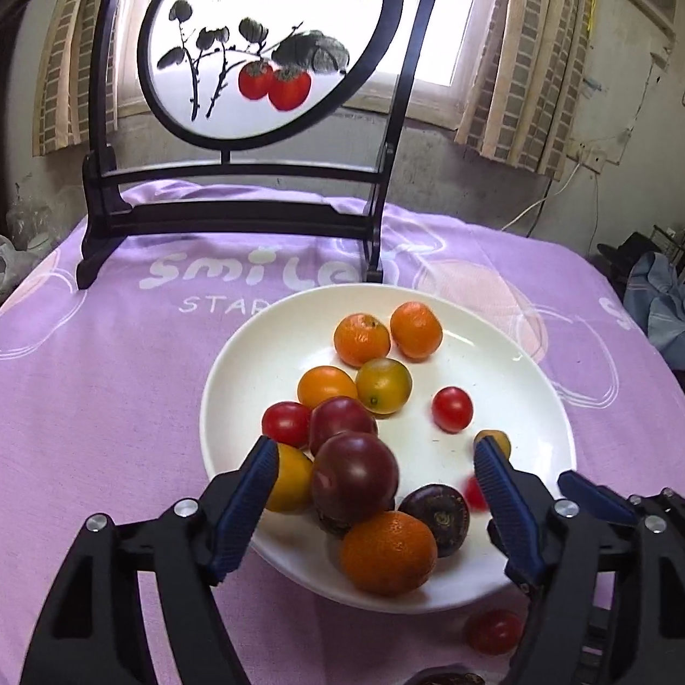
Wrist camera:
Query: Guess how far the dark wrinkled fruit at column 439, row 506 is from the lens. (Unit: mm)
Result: 165 millimeters
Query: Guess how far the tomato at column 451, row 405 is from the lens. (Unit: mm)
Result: 218 millimeters
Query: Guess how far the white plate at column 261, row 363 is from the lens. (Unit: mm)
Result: 228 millimeters
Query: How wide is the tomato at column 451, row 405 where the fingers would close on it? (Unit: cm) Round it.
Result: 3 centimeters
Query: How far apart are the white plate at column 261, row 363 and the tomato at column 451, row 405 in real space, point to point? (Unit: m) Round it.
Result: 0.14 meters
